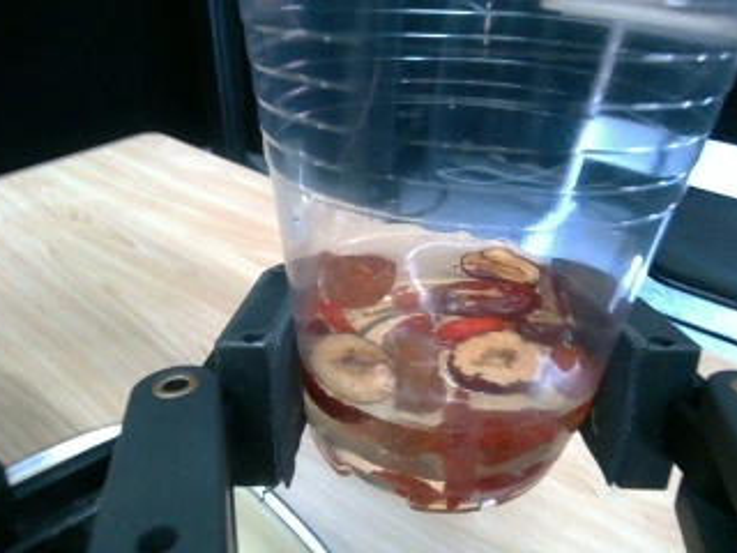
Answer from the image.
[request] From the camera, how far is the surface at 164,51 (centimeters)? Digits only.
[reply] 141.1
[request] Need depth of the surface at 88,298 from the camera. Report lengths in centimeters. Digits only.
[reply] 42.0
[request] From the camera's point of view, is the surface at 116,77 more than 200 centimeters away?
[reply] No
[request] If you measured straight from the surface at 164,51 to the surface at 51,307 with a ruler, what would you get (centimeters)? Digits only.
[reply] 123.9
[request] Guess how far the surface at 65,471 is from the lens. Report lengths in centimeters. Digits only.
[reply] 6.4
[request] Depth of the surface at 65,127 from the viewer (centimeters)? Digits only.
[reply] 127.3
[request] What's the range from the camera to the surface at 51,307 (centimeters)? Digits only.
[reply] 40.8
[request] Depth estimate for the surface at 40,49, please. Report lengths in centimeters. Digits only.
[reply] 115.5
